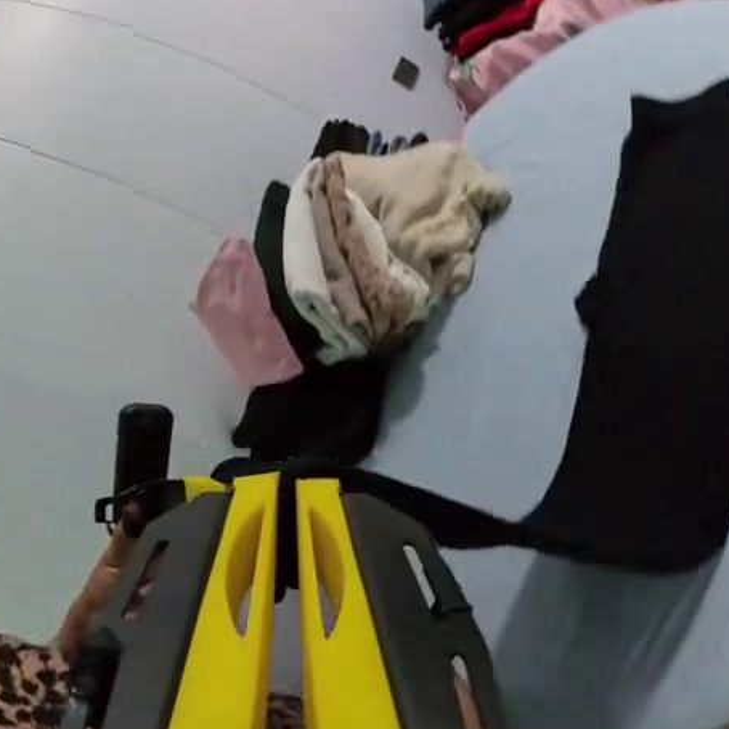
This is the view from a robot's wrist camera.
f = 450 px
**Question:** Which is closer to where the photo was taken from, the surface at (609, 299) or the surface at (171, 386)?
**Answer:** the surface at (609, 299)

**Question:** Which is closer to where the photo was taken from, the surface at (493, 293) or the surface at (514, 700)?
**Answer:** the surface at (514, 700)

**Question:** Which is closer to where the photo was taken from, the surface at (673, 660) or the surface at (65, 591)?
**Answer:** the surface at (673, 660)

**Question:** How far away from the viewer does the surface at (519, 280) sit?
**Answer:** 76.1 centimetres

